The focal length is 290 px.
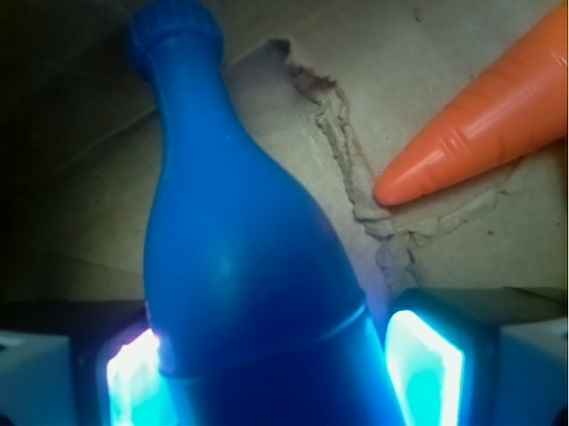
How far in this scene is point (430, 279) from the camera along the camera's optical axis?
3.57 inches

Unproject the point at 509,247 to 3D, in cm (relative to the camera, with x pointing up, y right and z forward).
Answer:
(-1.0, 7.6, 8.8)

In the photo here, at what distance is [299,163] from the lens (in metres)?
0.092

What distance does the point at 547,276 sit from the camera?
8.7 centimetres

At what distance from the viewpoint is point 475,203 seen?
0.289 ft

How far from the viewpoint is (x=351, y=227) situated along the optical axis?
9.2cm

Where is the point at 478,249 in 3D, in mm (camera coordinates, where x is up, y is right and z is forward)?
(-10, 66, 89)

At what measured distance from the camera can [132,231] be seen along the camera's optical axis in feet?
0.321

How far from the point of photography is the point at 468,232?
0.292 ft

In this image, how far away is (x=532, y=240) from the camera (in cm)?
8.7

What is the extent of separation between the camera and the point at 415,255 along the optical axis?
0.091 meters

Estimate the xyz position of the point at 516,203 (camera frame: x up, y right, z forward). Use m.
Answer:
(0.004, 0.077, 0.087)
